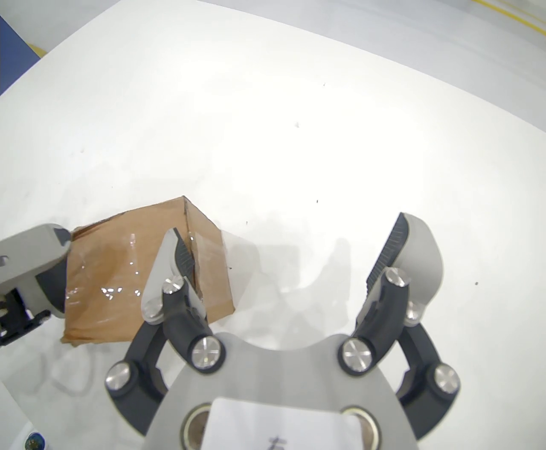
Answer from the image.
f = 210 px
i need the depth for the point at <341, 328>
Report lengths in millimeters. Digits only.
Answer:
177
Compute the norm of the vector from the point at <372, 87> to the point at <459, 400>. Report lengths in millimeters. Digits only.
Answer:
360
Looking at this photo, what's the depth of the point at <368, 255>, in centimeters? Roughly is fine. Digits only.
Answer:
20
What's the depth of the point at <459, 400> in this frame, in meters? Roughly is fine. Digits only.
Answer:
0.16
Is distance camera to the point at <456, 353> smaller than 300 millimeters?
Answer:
Yes.
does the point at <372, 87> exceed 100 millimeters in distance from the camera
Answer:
Yes.
